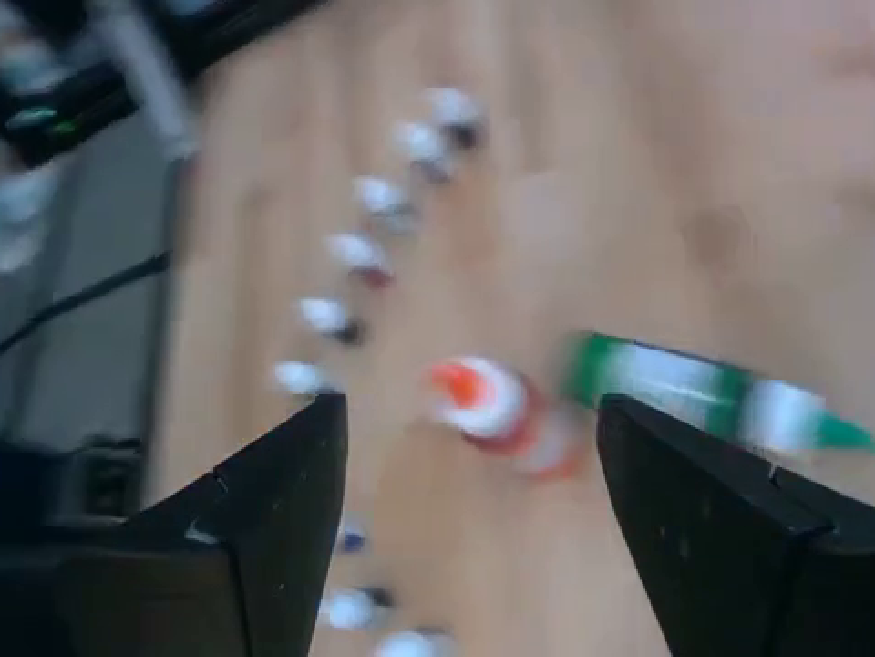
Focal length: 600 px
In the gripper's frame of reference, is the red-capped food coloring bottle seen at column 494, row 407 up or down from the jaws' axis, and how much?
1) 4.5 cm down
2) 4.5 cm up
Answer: 1
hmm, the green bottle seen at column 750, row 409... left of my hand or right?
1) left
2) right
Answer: 2
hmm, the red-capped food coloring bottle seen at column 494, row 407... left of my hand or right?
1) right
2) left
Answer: 1
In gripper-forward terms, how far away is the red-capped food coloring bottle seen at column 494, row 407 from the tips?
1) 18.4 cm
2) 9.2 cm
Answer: 2
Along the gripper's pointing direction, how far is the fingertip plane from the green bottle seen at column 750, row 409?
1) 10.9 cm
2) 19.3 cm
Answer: 1
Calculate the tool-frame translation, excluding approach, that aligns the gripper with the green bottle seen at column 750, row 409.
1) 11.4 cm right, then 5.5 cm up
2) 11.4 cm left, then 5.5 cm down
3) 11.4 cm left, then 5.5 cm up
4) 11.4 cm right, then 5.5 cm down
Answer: 4
